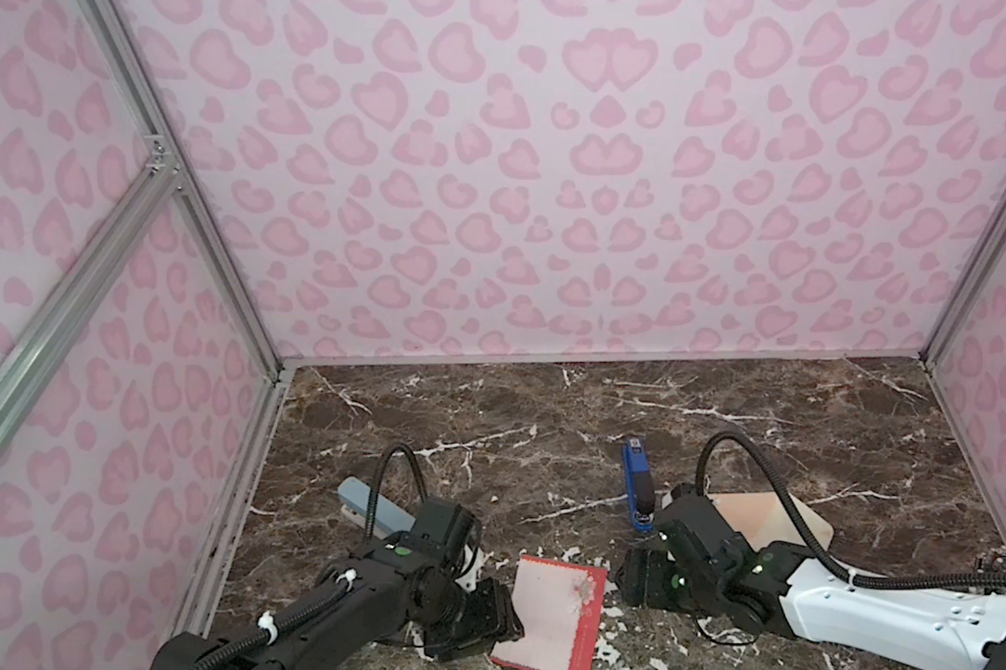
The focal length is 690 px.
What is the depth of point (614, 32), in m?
0.865
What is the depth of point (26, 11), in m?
0.729
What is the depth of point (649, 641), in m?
0.906
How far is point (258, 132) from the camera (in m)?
0.953
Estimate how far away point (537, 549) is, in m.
0.989
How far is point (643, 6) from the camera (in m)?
0.843
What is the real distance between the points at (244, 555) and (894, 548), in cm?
92.9
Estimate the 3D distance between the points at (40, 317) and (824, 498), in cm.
101.9
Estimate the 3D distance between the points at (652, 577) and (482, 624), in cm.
19.8
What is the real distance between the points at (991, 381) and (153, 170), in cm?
128.1
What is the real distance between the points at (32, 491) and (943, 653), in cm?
88.0
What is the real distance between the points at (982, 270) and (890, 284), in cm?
13.2
